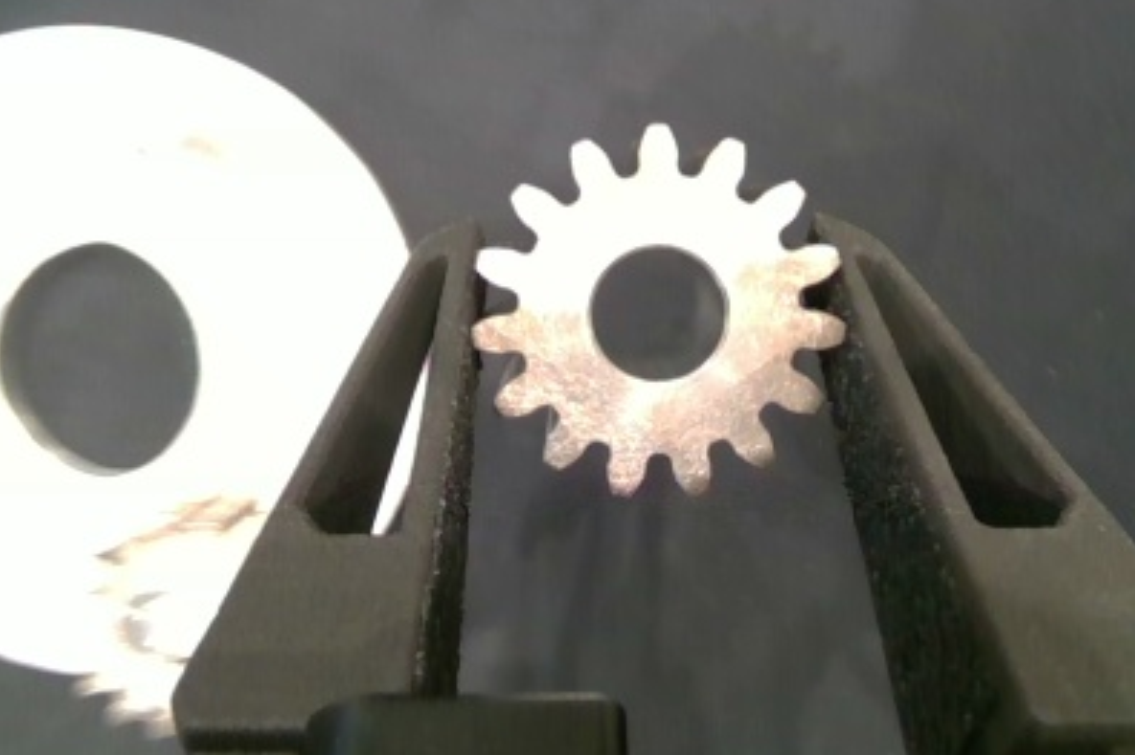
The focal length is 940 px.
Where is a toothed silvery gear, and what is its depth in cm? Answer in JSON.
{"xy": [662, 208], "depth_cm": 10.4}
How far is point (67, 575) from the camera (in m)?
0.20
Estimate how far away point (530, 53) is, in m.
0.19
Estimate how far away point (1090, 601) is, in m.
0.07
